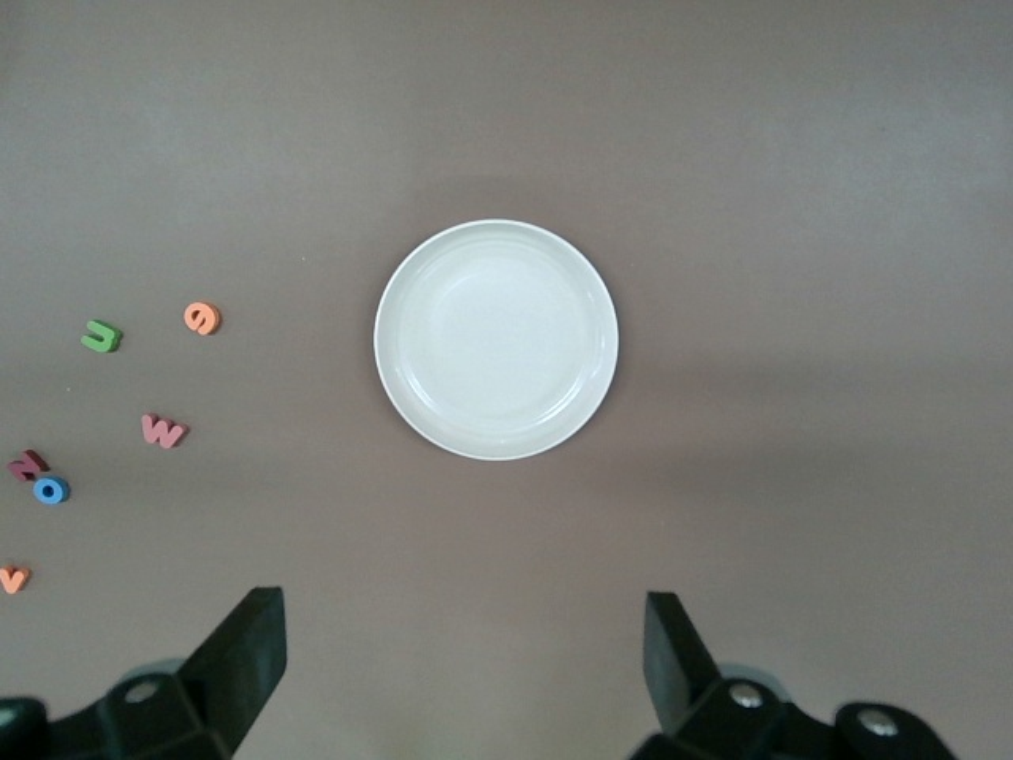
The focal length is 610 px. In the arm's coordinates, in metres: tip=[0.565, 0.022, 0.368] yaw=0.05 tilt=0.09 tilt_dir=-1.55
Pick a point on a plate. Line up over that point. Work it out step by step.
Plate: pixel (497, 331)
Where the gripper would land: (494, 366)
Gap right in the image: about 0.003 m
Gap up in the image: about 0.029 m
Image right, in the arm's axes = (cos(yaw), sin(yaw)) = (cos(0.05), sin(0.05)) = (0.999, 0.050)
Image up, in the arm's axes = (-sin(yaw), cos(yaw)) = (-0.050, 0.999)
Move = gap right * image right + gap up * image up = 0.003 * (0.999, 0.050) + 0.029 * (-0.050, 0.999) = (0.002, 0.029) m
Target = tip + move = (0.565, 0.022) + (0.002, 0.029) = (0.567, 0.051) m
Distance to move = sqrt(0.002^2 + 0.029^2) = 0.029 m
Lined up before moving (within 0.02 m)? 0.029 >= 0.02, so no
